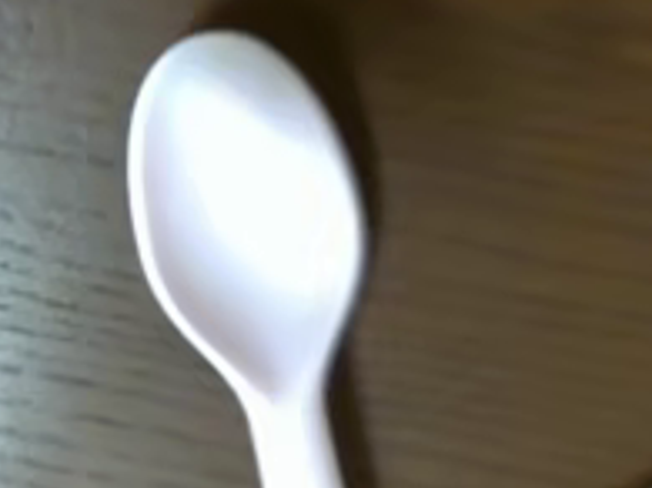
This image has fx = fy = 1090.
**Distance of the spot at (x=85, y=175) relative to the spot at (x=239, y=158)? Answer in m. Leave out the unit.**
0.025

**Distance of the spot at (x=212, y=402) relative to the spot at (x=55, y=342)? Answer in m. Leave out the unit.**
0.027

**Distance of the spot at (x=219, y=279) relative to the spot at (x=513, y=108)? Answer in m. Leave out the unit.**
0.050

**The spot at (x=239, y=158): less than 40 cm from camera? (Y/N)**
Y

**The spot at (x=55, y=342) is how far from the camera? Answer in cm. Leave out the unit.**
17.3

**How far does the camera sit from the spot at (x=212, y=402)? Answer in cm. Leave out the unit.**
17.7

